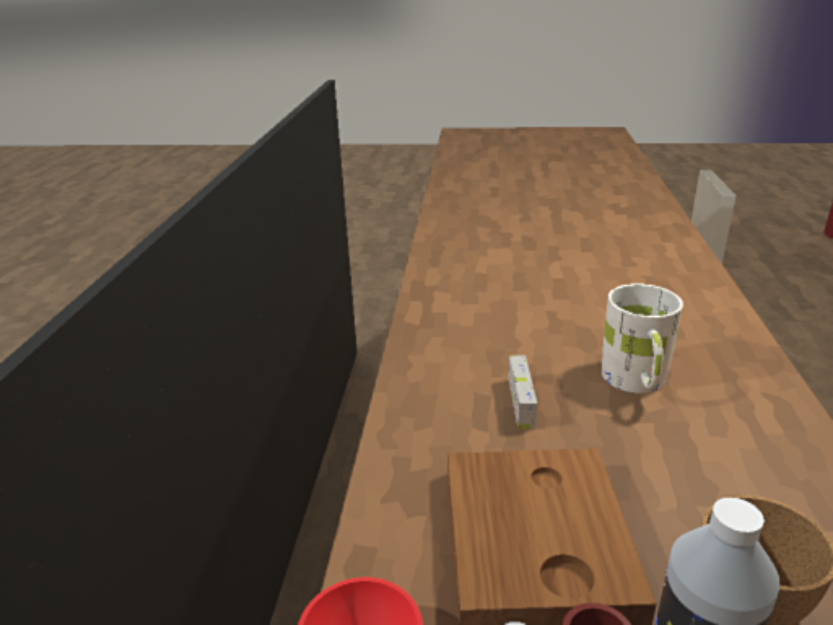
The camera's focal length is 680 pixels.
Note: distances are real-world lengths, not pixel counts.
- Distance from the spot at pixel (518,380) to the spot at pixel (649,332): 16 centimetres
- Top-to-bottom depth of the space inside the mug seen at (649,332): 11 centimetres
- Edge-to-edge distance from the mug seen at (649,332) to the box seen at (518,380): 10 centimetres
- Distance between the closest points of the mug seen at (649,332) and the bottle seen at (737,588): 29 centimetres
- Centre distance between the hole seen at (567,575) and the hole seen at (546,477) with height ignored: 12 centimetres
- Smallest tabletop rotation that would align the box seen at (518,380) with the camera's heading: 1°
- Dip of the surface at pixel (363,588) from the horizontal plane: 65°
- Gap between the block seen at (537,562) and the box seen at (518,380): 7 centimetres
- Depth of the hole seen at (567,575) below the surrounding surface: 1 centimetre
